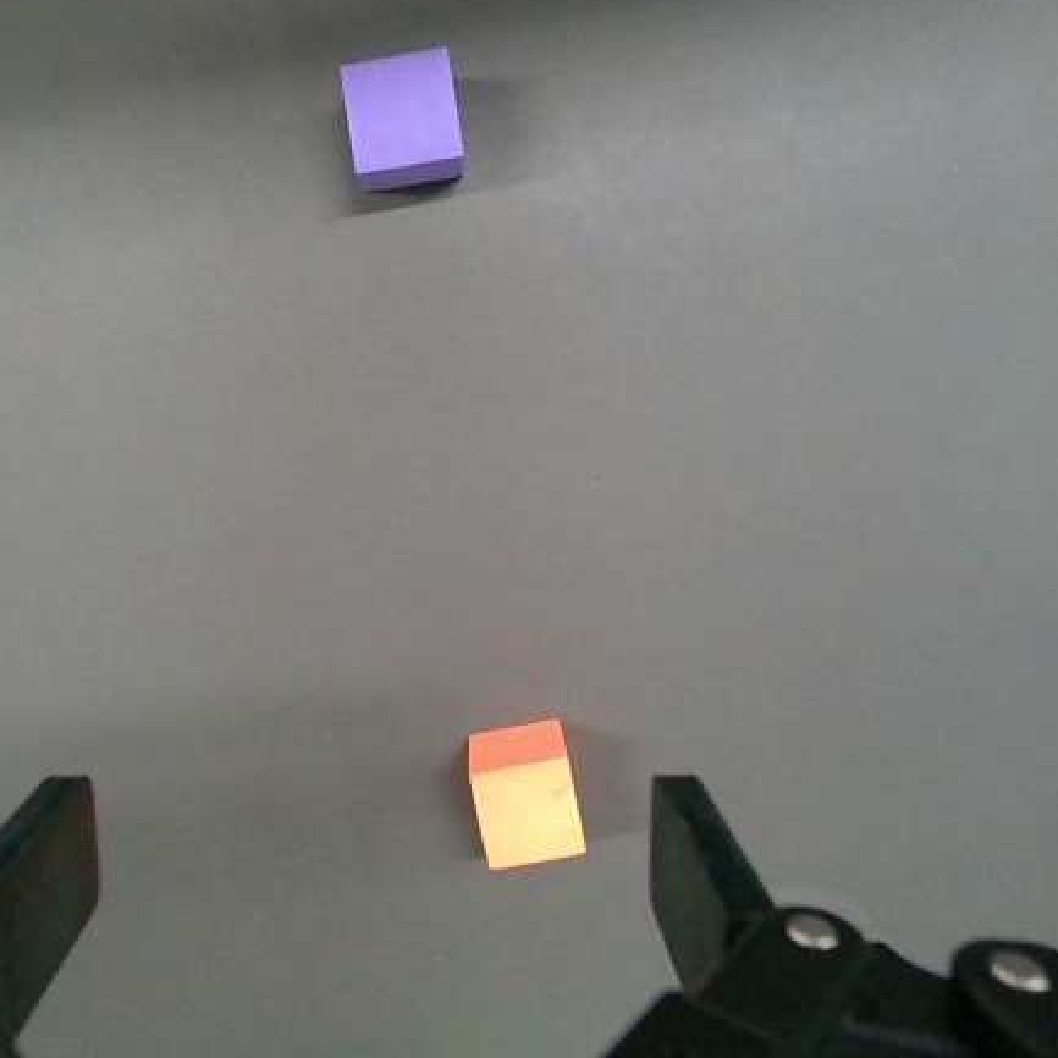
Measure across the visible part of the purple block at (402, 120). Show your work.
True span ≈ 6.1 cm
Edges: (351, 128), (457, 112)
Span in the image = √((457 - 351)² + (128 - 112)²) = 107 px
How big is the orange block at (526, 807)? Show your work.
True span ≈ 8.1 cm
Edges: (511, 729), (537, 861)
Span in the image = √((537 - 511)² + (861 - 729)²) = 135 px
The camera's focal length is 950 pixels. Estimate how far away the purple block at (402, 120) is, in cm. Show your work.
Distance = focal length × true span / span in the image = 950 × 6.1 / 107 = 54.2 cm
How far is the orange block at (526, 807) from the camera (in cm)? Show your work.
Distance = focal length × true span / span in the image = 950 × 8.1 / 135 = 57.0 cm
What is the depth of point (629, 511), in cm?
60.5
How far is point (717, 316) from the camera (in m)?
0.587
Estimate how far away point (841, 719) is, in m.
0.614
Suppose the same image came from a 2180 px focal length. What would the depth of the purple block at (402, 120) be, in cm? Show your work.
Distance = focal length × true span / span in the image = 2180 × 6.1 / 107 = 124.3 cm
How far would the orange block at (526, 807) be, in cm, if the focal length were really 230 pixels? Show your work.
Distance = focal length × true span / span in the image = 230 × 8.1 / 135 = 13.8 cm
